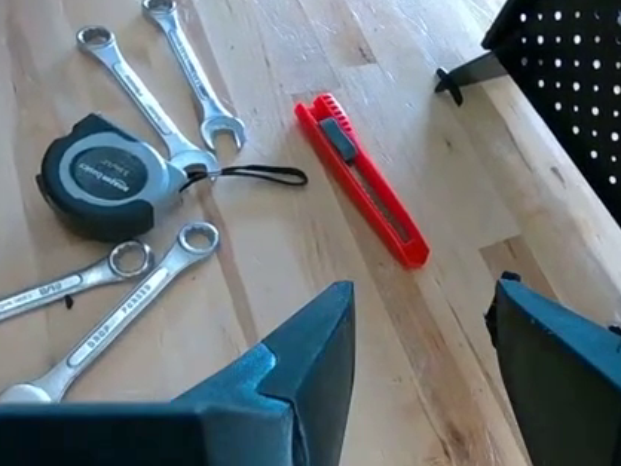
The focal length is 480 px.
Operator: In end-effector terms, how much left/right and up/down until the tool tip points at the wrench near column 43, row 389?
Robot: left: 0.174 meters / down: 0.101 meters
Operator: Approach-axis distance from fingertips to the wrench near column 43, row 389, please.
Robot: 0.089 meters
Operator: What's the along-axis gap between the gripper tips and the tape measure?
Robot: 0.149 meters
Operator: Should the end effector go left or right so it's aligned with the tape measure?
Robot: left
